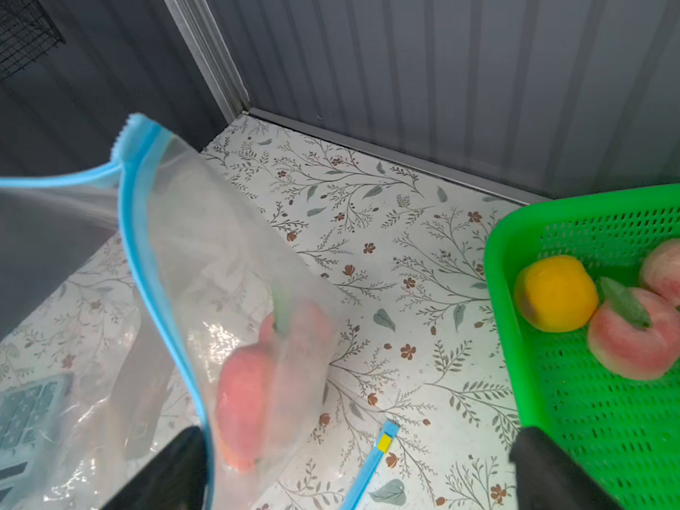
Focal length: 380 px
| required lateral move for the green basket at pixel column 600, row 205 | right |
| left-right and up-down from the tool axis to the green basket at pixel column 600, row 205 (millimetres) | right 223 and down 51 |
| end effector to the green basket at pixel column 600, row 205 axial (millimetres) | 272 |
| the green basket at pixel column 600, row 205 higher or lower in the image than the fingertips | higher |
